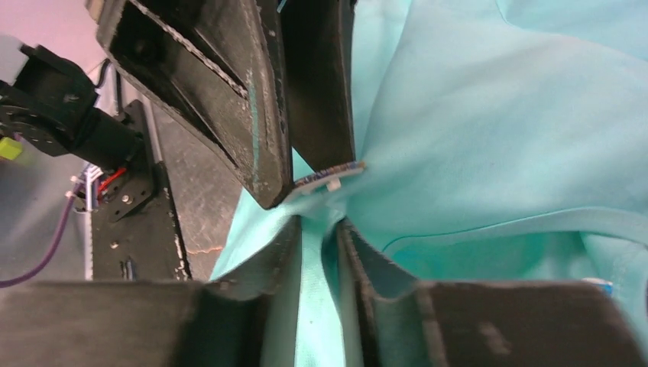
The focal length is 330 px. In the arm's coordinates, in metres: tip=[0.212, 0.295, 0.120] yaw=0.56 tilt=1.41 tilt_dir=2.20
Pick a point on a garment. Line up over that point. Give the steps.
Garment: at (498, 194)
Where the gripper would land: (318, 221)
Error right in the picture ~ 0.083 m
Error up in the picture ~ 0.029 m
Picture right, in the arm's axes = (cos(yaw), sin(yaw)) = (cos(0.56), sin(0.56)) = (0.847, 0.531)
Picture up, in the arm's axes = (-sin(yaw), cos(yaw)) = (-0.531, 0.847)
Move = error right * picture right + error up * picture up = 0.083 * (0.847, 0.531) + 0.029 * (-0.531, 0.847) = (0.055, 0.069) m
Target = tip + move = (0.212, 0.295) + (0.055, 0.069) = (0.267, 0.364) m
Length of the move = sqrt(0.055**2 + 0.069**2) = 0.088 m
Lined up before the move (within 0.02 m)? 0.088 >= 0.02, so no
